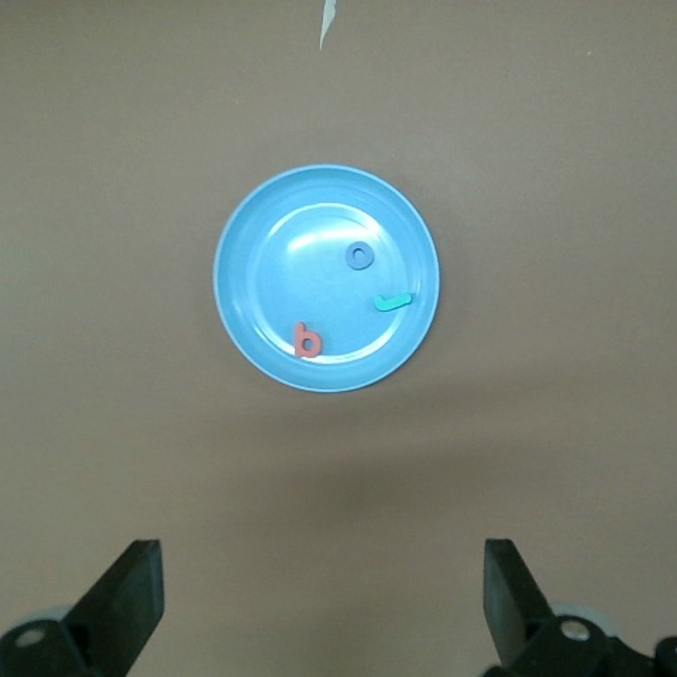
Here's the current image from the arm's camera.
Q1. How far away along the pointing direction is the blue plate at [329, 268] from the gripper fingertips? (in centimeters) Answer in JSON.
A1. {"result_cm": 34.2}

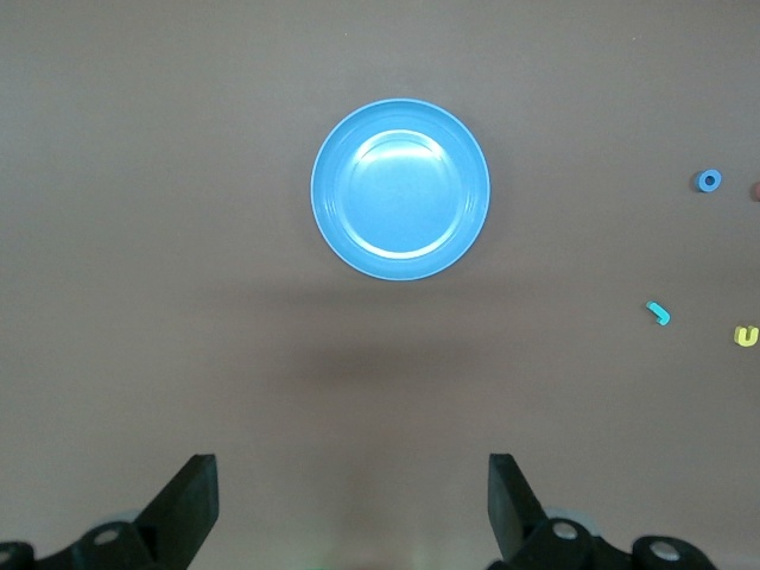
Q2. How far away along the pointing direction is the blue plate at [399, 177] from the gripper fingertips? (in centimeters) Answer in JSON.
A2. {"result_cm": 37.4}

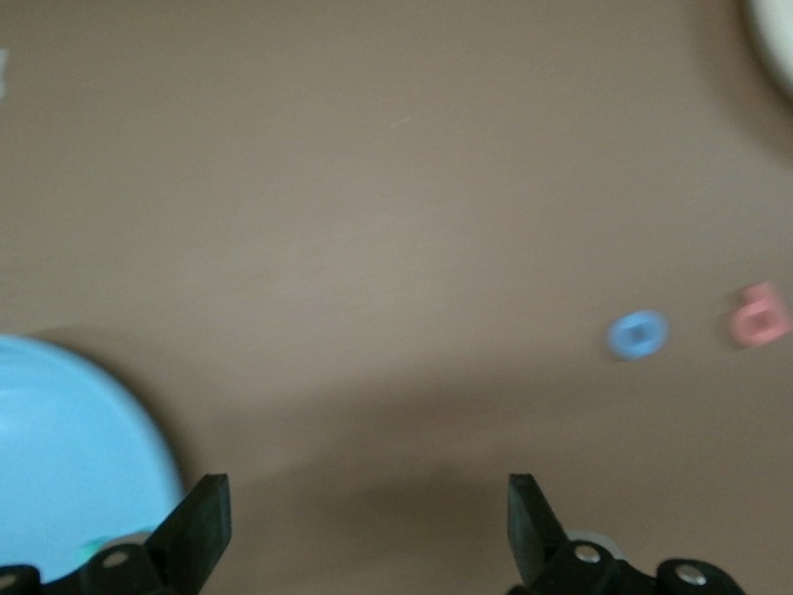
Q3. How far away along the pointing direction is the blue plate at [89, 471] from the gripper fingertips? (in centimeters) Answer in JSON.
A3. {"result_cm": 8.3}

